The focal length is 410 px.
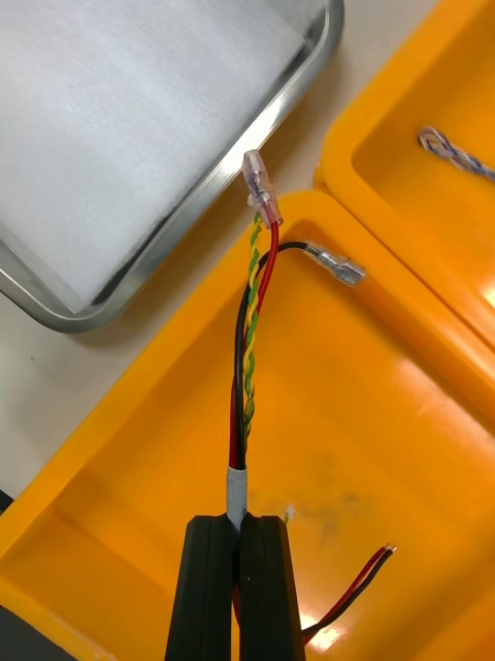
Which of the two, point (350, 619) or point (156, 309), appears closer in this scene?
point (156, 309)

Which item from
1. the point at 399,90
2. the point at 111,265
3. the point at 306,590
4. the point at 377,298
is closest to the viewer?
the point at 399,90

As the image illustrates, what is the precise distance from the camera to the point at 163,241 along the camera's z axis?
0.238 m

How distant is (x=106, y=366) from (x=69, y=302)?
51 mm

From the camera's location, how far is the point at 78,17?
242 mm

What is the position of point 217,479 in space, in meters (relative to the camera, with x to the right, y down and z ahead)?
(-0.016, 0.109, 0.296)

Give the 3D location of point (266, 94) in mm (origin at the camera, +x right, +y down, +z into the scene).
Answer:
(17, -143, 245)

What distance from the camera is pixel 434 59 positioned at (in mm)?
188

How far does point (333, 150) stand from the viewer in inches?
7.69

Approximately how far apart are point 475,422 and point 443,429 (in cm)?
2.3

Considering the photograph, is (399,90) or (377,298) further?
(377,298)

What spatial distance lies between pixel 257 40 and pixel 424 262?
0.166m

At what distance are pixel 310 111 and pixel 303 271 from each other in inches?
3.94

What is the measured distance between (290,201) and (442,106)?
0.135 metres

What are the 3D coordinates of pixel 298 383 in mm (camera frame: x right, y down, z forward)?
(41, 37, 283)

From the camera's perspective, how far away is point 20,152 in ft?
0.841

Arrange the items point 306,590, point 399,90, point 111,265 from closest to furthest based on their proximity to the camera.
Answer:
point 399,90, point 111,265, point 306,590

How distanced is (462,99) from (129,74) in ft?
0.674

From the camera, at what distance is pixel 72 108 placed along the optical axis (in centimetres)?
25.1

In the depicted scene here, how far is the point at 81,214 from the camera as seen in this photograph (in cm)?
26.2

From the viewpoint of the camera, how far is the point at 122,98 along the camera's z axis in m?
0.249

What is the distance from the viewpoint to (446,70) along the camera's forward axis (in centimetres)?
24.5

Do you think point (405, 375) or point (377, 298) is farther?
point (405, 375)
